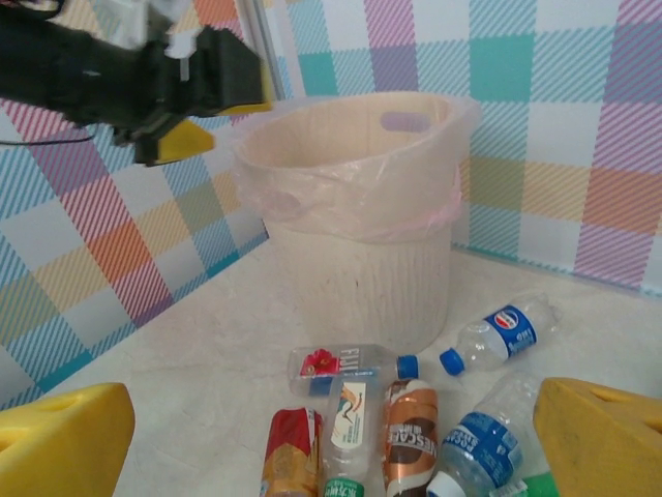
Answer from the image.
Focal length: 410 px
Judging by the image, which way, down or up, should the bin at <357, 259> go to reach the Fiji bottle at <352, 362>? down
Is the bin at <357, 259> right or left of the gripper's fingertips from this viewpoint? right
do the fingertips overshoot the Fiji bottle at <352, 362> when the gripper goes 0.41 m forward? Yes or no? yes
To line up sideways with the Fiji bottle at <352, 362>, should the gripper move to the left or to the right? right
